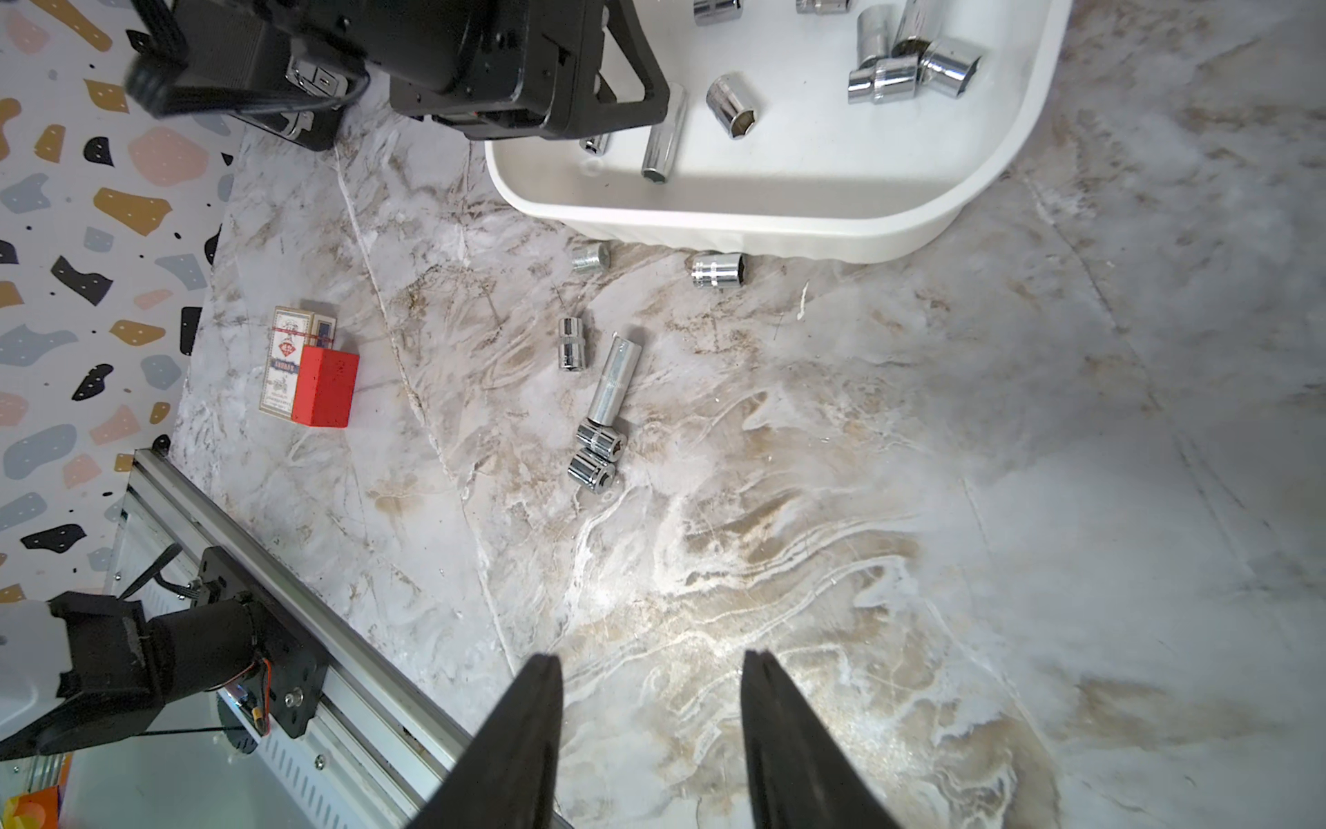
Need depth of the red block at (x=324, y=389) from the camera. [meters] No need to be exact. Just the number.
0.37
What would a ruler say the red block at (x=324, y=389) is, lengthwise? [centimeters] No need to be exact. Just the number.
6
